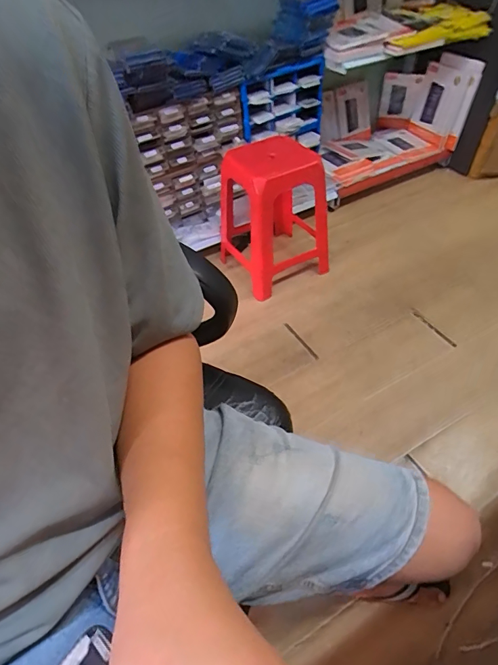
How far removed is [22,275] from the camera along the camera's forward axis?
8.25 inches

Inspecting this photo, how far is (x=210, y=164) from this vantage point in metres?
1.519

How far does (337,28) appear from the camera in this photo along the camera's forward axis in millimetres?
1649

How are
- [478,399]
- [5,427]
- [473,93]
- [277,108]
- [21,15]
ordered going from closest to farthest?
[21,15], [5,427], [478,399], [277,108], [473,93]

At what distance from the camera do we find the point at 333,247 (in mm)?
1626

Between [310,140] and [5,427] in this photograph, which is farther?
[310,140]

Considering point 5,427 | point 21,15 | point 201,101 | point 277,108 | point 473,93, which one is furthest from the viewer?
point 473,93

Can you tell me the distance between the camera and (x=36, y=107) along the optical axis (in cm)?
19.3

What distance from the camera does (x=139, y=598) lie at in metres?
0.195

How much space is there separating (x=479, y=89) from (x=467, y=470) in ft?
5.327

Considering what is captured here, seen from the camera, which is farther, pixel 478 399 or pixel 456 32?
pixel 456 32

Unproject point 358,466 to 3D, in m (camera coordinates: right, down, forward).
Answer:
(0.130, 0.159, 0.479)

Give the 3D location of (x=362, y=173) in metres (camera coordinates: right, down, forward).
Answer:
(0.497, -0.695, 1.762)

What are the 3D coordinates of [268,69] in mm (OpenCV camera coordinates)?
(73, -957, 1464)

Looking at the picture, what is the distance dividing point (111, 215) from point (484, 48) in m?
1.911

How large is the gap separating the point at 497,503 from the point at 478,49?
1.644 metres

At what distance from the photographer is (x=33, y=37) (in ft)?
0.609

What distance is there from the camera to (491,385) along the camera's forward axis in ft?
3.970

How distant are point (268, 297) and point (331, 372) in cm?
37.7

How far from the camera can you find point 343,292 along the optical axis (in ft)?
4.714

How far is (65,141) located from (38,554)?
0.883ft

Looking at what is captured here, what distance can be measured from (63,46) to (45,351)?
0.156 m

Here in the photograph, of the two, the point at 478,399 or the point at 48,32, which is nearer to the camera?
the point at 48,32
